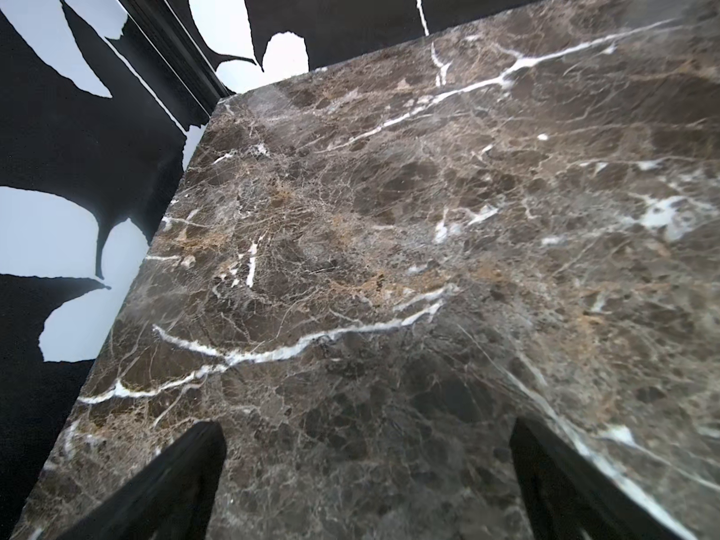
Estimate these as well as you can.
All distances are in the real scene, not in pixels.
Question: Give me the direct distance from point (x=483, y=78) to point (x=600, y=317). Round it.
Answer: 21 cm.

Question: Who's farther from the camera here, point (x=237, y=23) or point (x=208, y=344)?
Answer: Point (x=237, y=23).

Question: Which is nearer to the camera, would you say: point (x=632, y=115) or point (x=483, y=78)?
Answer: Point (x=632, y=115).

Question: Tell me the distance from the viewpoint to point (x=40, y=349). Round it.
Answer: 25 cm.

